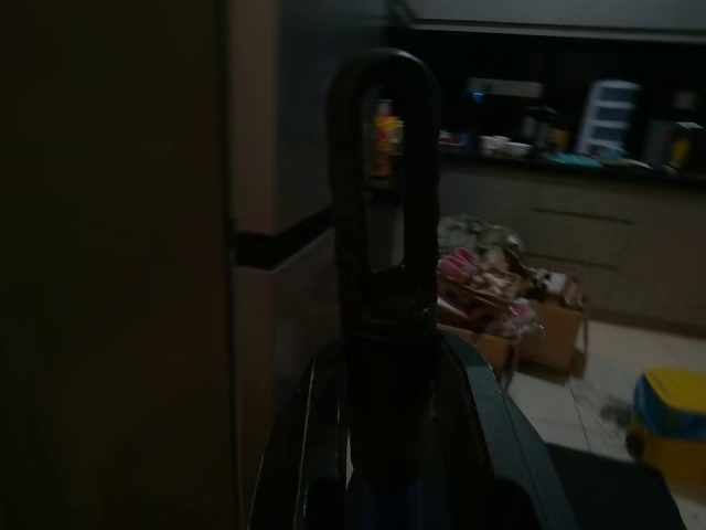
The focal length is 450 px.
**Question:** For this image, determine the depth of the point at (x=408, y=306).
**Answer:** Around 9.4 centimetres

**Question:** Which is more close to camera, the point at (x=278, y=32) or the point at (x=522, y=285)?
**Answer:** The point at (x=278, y=32)

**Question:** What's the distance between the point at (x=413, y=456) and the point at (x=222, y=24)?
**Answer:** Around 41.2 centimetres

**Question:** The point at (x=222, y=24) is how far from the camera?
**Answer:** Around 40.2 centimetres

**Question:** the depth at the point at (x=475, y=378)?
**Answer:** Around 8.2 centimetres

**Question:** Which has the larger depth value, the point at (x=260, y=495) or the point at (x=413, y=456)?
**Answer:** The point at (x=413, y=456)

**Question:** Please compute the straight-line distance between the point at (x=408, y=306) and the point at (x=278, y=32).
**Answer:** Around 38.2 centimetres

